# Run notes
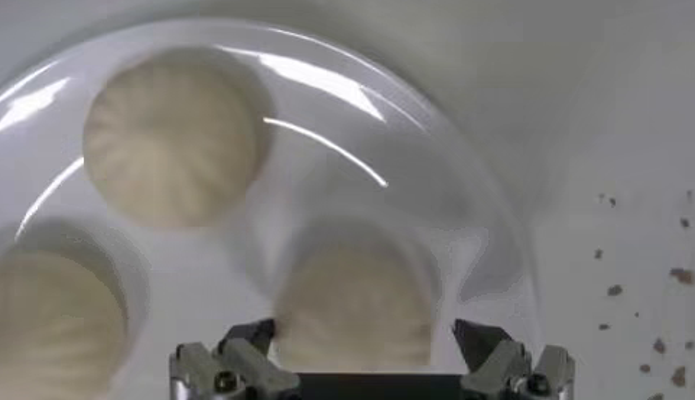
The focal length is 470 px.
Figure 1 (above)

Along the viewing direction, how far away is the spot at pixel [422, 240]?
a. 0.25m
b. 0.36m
a.
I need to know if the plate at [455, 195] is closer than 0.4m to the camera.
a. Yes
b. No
a.
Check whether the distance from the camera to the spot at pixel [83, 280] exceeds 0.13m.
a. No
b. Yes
b.
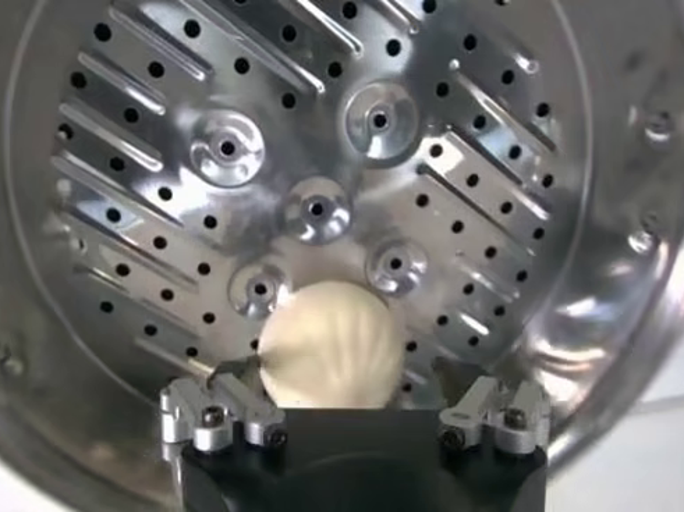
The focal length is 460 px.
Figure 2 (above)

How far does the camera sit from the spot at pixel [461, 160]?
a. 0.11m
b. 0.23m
b.
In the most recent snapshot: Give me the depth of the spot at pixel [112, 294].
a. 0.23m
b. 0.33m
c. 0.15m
a.
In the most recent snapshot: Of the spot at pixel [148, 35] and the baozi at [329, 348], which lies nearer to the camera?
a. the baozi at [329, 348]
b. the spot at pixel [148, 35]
b.
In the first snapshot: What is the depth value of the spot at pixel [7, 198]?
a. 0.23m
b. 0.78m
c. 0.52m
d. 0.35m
a.
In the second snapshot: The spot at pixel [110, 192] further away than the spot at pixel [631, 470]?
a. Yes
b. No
b.
